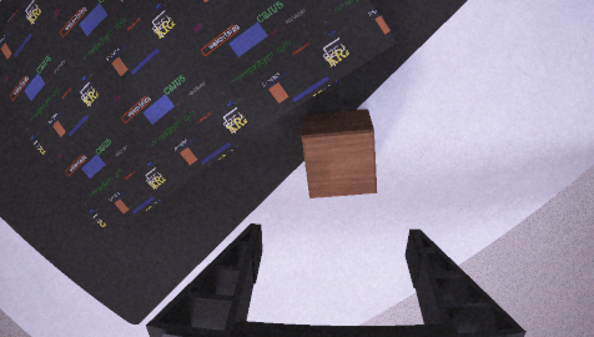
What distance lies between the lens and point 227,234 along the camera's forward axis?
0.293m

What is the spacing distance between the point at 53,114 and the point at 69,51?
0.047m

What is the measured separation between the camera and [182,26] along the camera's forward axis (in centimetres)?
20.7

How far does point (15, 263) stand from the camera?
341mm

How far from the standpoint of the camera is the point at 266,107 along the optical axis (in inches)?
8.83

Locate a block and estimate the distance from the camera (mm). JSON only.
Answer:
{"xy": [340, 154], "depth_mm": 215}

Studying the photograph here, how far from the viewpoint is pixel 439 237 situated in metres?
0.281

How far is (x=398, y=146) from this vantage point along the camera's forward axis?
0.252 m

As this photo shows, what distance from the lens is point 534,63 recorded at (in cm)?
21.9

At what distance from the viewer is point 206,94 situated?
0.223m

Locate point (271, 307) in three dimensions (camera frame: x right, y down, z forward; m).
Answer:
(-0.023, 0.118, 0.324)

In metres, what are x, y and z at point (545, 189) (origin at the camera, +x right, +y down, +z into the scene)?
(0.186, 0.018, 0.257)
